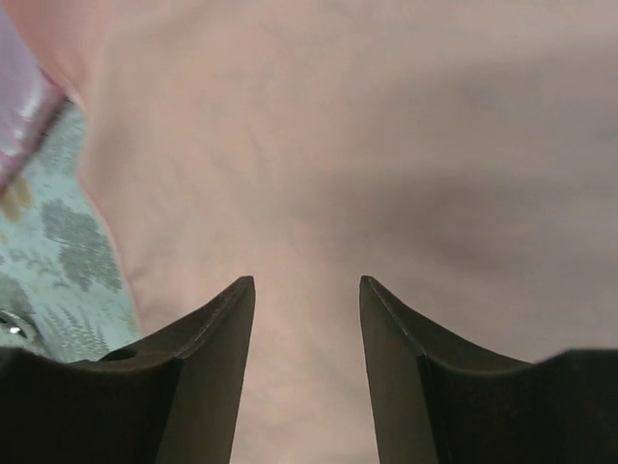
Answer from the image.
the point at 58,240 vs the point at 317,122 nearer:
point at 317,122
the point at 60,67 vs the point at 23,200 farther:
point at 23,200
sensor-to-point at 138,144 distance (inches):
10
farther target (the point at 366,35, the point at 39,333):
point at 39,333
